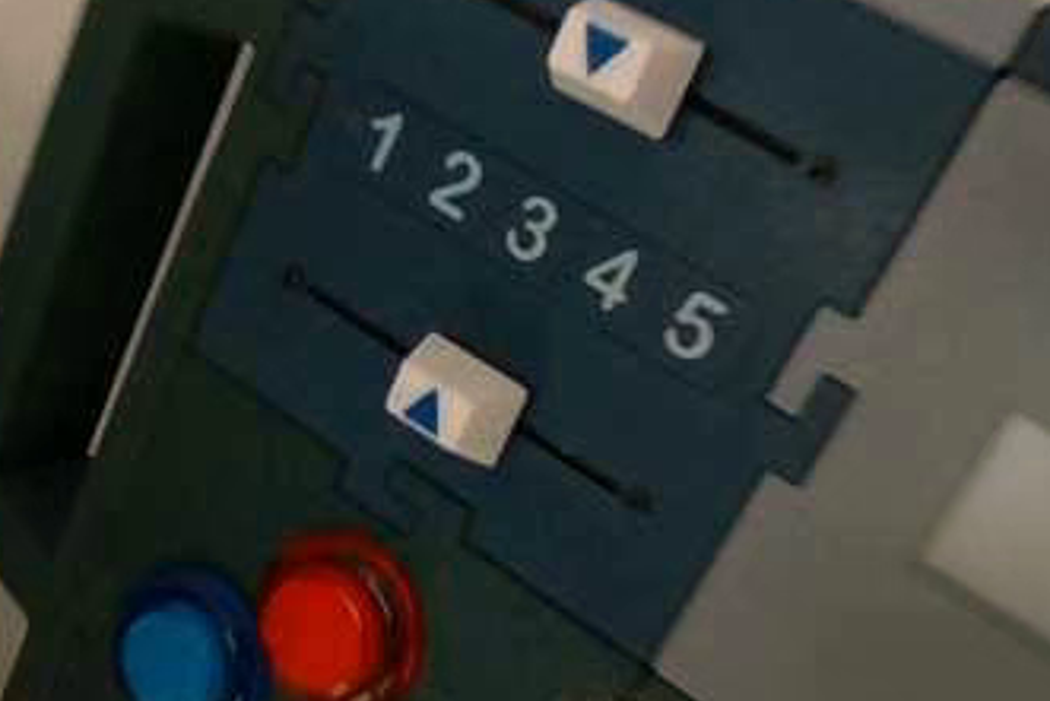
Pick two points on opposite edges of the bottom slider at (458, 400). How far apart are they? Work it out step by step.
Actual size ~ 2.0 cm
Edges: (399, 371), (515, 429)
Size in pixels = sqrt((515 - 399)**2 + (429 - 371)**2) = 130 px
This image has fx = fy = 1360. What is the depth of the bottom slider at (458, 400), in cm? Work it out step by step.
Depth = focal length * actual size / size in pixels = 1360 * 2.0 / 130 = 20.9 cm
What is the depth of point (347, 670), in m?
0.225
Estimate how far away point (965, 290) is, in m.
0.184
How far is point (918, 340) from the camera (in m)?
0.187
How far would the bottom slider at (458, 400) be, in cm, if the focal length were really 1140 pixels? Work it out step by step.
Depth = focal length * actual size / size in pixels = 1140 * 2.0 / 130 = 17.5 cm
